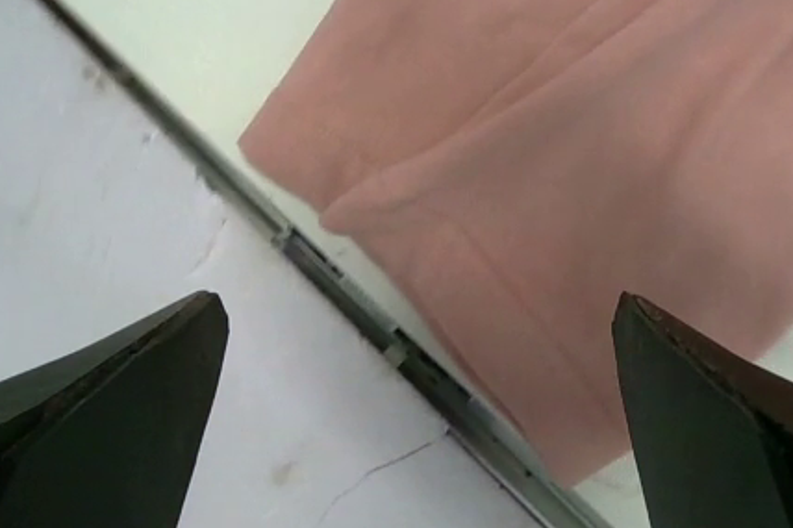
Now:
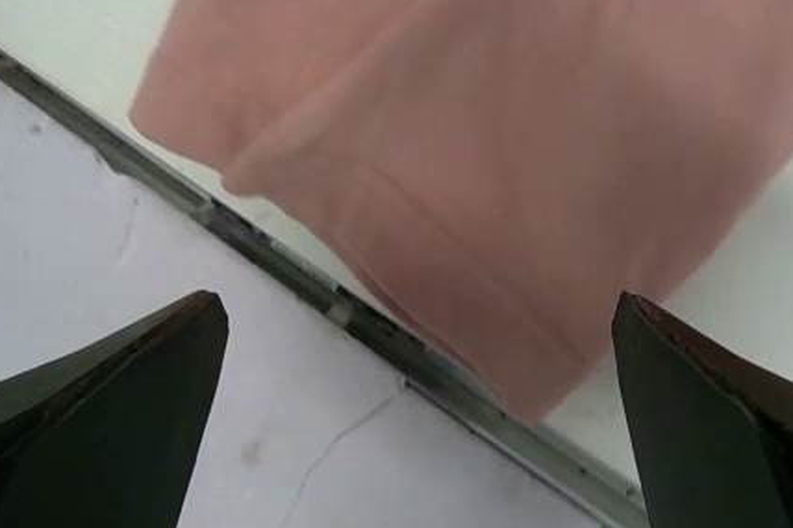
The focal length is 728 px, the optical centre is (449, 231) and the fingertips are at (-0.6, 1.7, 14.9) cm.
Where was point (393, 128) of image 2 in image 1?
[486, 197]
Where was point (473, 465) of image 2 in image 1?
[496, 518]
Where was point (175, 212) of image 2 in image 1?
[257, 235]
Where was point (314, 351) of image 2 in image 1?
[365, 385]
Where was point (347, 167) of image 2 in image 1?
[436, 225]
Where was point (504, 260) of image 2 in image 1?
[566, 333]
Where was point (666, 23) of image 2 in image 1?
[748, 147]
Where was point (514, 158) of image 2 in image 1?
[591, 243]
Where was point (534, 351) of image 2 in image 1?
[576, 420]
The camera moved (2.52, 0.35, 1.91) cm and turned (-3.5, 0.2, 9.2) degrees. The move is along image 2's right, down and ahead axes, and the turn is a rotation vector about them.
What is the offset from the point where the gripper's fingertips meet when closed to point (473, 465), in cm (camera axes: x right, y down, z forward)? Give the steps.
Same point in image 1: (496, 518)
Lens distortion: small
With the camera's turn undone = (496, 518) rotated by (3.5, -0.2, -9.2) degrees = (533, 457)
Shift in x = 533 - 473 = 60 px
Pixels from centre = 533 - 449 = 84 px
Depth = (focal length × move right - pixels from centre × move ahead) / shift = (728 × 2.52 - 84 × 1.91) / 60 = (1834.56 - 160.44) / 60 = 1674.12 / 60 = 27.9 cm
Right of the camera = (x - centre x) × depth / focal length = (473 - 449) × 27.9 / 728 = 0.9 cm
Down from the camera = (y - centre y) × depth / focal length = (465 - 231) × 27.9 / 728 = 9.0 cm
Offset = (right, down, depth) - fingertips = (0.9, 9.0, 27.9) - (-0.6, 1.7, 14.9) = (1.5, 7.3, 13.0) cm
Between the fingers? no
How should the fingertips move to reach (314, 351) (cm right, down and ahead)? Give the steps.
Same point in image 1: (365, 385)
Lens distortion: small
With the camera's turn undone = (365, 385) rotated by (3.5, -0.2, -9.2) degrees = (385, 351)
Shift in x = 385 - 314 = 71 px
Pixels from centre = 385 - 449 = -64 px
Depth = (focal length × move right - pixels from centre × move ahead) / shift = (728 × 2.52 - (-64) × 1.91) / 71 = (1834.56 - (-122.24)) / 71 = 1956.8 / 71 = 27.6 cm
Right of the camera = (x - centre x) × depth / focal length = (314 - 449) × 27.6 / 728 = -5.1 cm
Down from the camera = (y - centre y) × depth / focal length = (351 - 231) × 27.6 / 728 = 4.5 cm
Offset = (right, down, depth) - fingertips = (-5.1, 4.5, 27.6) - (-0.6, 1.7, 14.9) = (-4.5, 2.8, 12.7) cm
Between the fingers? no
